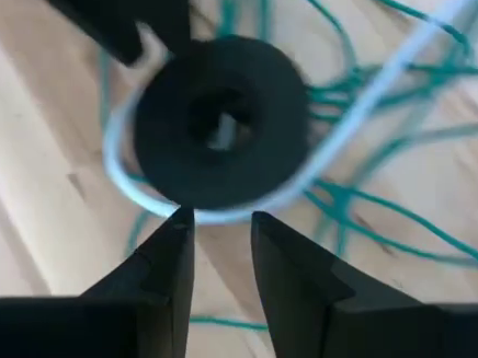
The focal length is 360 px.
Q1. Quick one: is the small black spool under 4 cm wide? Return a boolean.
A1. false

